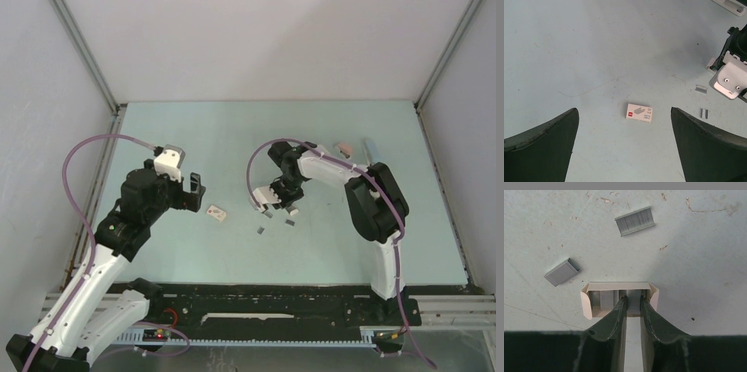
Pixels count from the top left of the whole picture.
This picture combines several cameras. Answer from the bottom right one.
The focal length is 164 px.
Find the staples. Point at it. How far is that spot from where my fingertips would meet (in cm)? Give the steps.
Where the fingertips would meet: pixel (633, 299), depth ≈ 14.9 cm
Staples: pixel (635, 221), depth ≈ 11.8 cm
Ahead = object depth − fingertip depth = 11.8 − 14.9 = -3.1 cm
Right of the fingertips ≈ 0.2 cm
Down from the fingertips ≈ -6.0 cm
Total distance = √(ahead² + right² + down²) = √((-3.1)² + 0.2² + (-6.0)²) = 6.8 cm
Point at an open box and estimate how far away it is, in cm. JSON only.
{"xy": [619, 286], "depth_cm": 14.3}
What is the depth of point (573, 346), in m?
0.03
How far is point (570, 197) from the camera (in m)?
0.11
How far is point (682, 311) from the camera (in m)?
0.17
